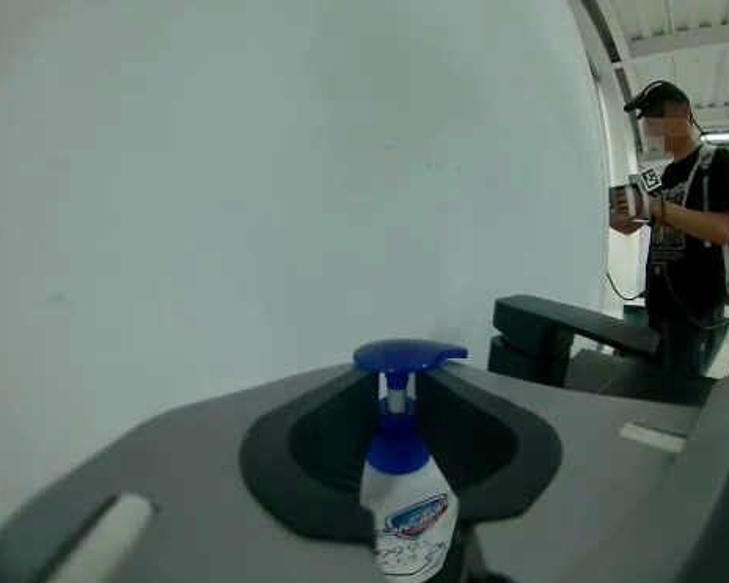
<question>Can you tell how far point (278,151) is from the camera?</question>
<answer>About 9.1 centimetres</answer>
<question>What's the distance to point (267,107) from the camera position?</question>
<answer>About 8.4 centimetres</answer>
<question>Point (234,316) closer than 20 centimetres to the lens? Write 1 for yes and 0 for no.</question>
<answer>1</answer>
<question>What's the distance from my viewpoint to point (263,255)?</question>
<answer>About 9.9 centimetres</answer>
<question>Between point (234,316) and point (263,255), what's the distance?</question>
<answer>About 2.9 centimetres</answer>
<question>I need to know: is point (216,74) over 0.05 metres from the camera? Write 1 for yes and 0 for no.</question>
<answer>1</answer>
